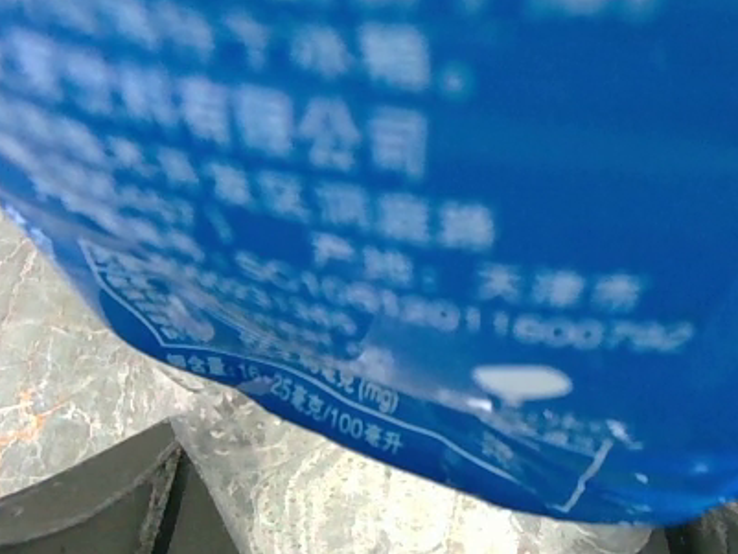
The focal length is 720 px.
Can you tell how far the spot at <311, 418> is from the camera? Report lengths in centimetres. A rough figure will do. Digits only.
7
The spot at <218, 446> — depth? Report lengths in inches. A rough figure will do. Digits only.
4
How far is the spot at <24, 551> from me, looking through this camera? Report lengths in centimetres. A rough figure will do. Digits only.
6
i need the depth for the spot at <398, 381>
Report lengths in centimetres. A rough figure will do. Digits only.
6
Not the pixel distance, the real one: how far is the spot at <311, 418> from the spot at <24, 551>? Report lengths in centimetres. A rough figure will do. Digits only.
3
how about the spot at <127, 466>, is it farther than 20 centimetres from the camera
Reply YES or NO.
NO
